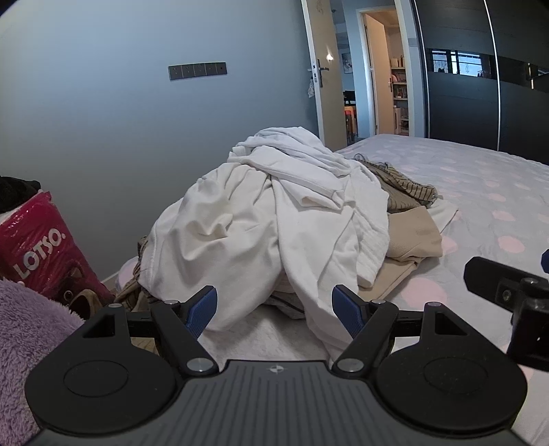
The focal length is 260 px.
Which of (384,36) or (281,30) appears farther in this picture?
(384,36)

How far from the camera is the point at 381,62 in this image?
3.110 metres

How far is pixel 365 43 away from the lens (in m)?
2.814

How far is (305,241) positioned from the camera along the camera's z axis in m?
0.253

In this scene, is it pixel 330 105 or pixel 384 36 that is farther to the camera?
pixel 384 36

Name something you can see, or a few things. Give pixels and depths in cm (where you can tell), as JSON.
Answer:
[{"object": "purple fleece", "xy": [24, 329]}, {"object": "red LOTSO bag", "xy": [41, 247]}, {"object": "tan garment", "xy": [411, 236], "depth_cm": 34.9}]

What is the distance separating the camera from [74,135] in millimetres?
891

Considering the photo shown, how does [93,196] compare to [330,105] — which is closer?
[93,196]

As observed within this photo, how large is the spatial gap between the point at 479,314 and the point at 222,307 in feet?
1.090

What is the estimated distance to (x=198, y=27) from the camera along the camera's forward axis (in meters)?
1.152

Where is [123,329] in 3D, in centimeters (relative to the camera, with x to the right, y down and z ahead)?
(-5.1, 3.3, 7.0)

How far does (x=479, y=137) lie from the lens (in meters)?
1.737

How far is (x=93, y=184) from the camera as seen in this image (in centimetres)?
103.8

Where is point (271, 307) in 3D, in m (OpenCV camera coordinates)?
(-0.005, 0.088, 0.284)

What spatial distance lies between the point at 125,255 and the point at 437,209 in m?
1.445

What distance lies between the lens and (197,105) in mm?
1351

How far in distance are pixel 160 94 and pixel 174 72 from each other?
16.0 cm

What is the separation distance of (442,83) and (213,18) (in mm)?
2059
